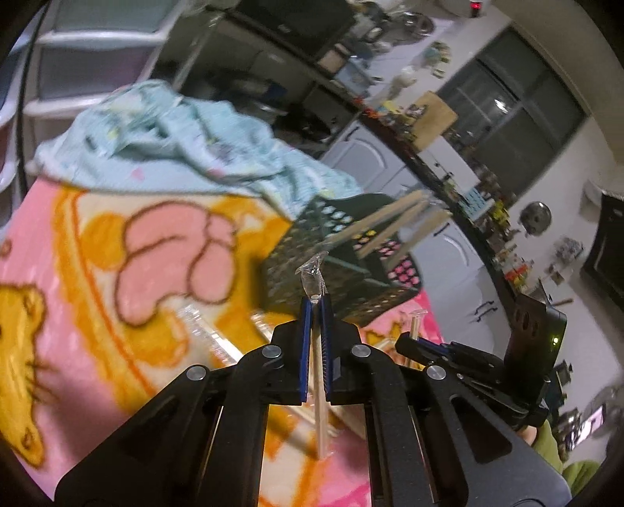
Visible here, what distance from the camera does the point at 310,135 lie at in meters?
1.236

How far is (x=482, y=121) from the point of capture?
1.460 m

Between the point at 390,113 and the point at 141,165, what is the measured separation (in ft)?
6.029

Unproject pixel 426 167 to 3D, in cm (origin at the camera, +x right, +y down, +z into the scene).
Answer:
(87.8, -62.3, 161.7)

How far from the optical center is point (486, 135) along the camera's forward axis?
57.57 inches

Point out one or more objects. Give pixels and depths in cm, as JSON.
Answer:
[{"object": "crumpled light-blue cloth", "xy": [174, 148], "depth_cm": 27.7}]

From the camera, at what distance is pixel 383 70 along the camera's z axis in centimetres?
132.5

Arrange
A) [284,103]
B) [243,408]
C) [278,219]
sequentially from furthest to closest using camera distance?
[284,103] → [278,219] → [243,408]

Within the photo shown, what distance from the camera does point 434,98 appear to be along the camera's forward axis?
57.00 inches

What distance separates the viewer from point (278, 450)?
16.1 cm

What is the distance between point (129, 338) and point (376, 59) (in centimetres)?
195.1

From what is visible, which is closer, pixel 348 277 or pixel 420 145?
pixel 348 277

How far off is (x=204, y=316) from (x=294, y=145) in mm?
1044

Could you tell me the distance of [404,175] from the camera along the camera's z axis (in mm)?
1320

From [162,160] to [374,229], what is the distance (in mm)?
307

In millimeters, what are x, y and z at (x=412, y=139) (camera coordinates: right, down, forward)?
(791, -862, 1637)

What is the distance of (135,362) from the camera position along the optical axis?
0.138m

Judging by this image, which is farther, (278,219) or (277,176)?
(277,176)
